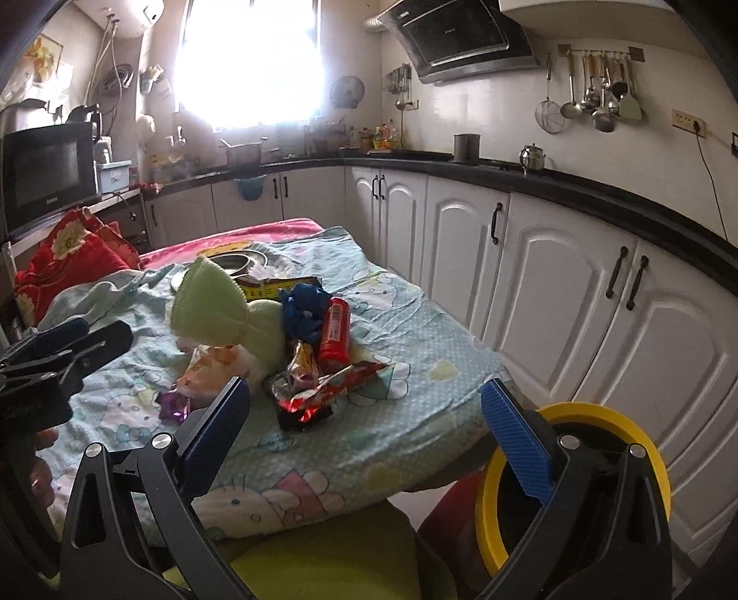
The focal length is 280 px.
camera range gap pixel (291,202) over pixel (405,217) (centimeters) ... 38
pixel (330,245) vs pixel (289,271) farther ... pixel (330,245)
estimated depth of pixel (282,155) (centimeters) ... 179
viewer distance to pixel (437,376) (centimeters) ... 28
